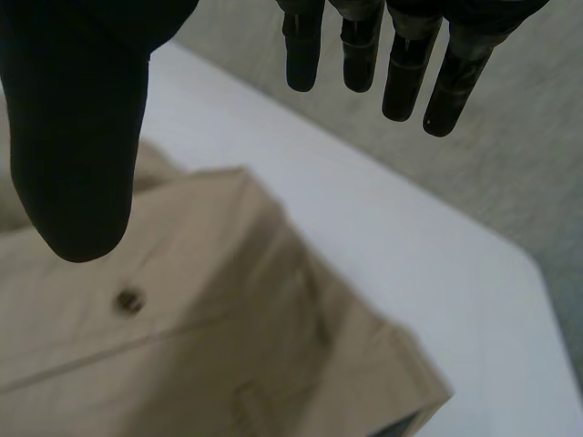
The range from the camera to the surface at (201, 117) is 0.639 m.
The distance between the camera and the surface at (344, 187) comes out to 0.652 m.
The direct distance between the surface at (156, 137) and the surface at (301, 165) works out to 0.250 m.
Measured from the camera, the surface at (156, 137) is 0.560 m away.
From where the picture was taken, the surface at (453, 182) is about 0.668 m away.
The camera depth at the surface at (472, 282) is 0.603 m.
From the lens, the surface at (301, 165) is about 0.649 m away.
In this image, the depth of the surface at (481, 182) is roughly 0.648 m.
